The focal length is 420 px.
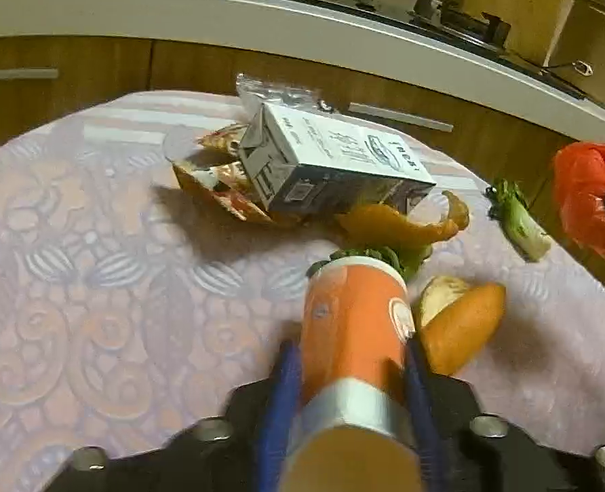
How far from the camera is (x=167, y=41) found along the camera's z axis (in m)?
0.384

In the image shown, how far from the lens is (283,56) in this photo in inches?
16.28

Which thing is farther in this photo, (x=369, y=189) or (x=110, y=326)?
(x=369, y=189)

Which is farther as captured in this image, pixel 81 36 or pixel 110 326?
pixel 81 36

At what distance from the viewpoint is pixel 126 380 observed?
172 millimetres

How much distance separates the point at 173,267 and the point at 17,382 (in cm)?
10.9

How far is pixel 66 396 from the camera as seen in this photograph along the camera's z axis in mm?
156

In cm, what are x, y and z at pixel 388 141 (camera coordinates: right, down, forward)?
(6.3, -7.8, 30.0)

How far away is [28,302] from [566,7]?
4.355 feet

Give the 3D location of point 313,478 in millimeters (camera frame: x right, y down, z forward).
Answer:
(1, 59, 96)

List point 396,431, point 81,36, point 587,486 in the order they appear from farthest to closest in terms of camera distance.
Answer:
1. point 81,36
2. point 396,431
3. point 587,486

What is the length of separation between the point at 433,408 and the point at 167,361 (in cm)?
13.9

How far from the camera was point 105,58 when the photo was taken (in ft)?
1.240

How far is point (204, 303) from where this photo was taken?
217mm

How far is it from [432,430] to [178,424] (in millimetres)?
124

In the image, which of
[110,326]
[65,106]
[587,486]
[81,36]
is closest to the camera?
[587,486]

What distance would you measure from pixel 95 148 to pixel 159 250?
0.122 m

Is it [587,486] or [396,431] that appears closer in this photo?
[587,486]

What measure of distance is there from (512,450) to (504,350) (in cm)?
20.2

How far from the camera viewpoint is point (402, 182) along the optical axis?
0.899 feet

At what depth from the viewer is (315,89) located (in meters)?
0.411

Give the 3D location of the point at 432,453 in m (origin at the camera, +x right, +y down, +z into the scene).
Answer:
(0.025, 0.042, 0.073)

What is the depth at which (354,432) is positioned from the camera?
0.092 m
